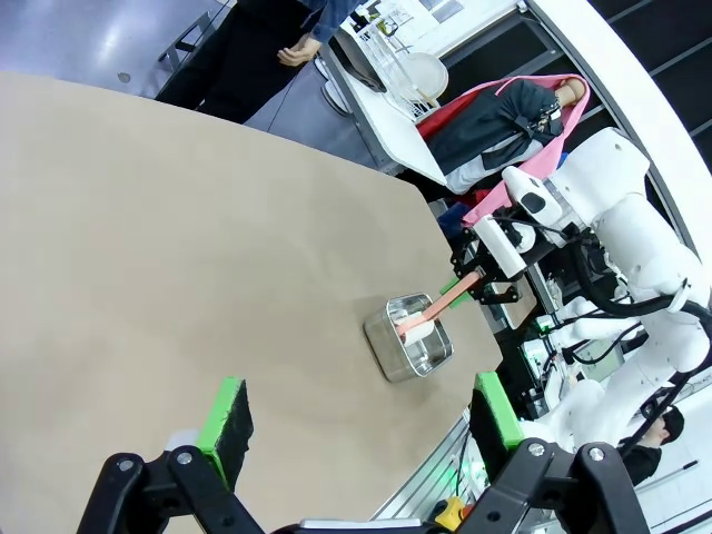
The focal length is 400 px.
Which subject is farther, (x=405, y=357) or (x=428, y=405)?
(x=428, y=405)

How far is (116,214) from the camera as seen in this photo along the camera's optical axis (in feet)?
1.159

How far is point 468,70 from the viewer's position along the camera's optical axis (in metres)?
4.887

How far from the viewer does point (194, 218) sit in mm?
441

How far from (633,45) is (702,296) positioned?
4.815 m

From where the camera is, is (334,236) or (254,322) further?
(334,236)

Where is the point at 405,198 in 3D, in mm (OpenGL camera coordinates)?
(137, 204, -1088)

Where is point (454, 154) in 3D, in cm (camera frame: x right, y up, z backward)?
(50.2, 60.2, -194.6)

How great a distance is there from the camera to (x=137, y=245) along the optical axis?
36.1 centimetres

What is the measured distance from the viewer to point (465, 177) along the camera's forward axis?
6.589ft

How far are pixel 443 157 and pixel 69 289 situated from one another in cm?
191.8

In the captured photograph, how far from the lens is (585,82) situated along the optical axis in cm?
168.2

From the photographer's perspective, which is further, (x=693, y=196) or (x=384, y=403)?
(x=693, y=196)

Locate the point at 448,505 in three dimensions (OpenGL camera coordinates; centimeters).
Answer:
(19.7, -48.9, -73.8)

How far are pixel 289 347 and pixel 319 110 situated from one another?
119.44 inches

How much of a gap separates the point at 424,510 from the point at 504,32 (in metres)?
5.626

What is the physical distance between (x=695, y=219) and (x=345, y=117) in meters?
3.848

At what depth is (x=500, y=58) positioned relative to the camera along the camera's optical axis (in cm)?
463.0

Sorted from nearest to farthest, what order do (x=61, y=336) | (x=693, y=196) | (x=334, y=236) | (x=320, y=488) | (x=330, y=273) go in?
1. (x=61, y=336)
2. (x=320, y=488)
3. (x=330, y=273)
4. (x=334, y=236)
5. (x=693, y=196)

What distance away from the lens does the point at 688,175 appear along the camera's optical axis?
3.200 meters

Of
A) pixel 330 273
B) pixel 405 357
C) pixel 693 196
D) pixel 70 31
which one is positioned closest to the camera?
pixel 405 357

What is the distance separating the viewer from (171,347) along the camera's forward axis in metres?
0.343

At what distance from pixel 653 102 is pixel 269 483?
4.969 metres
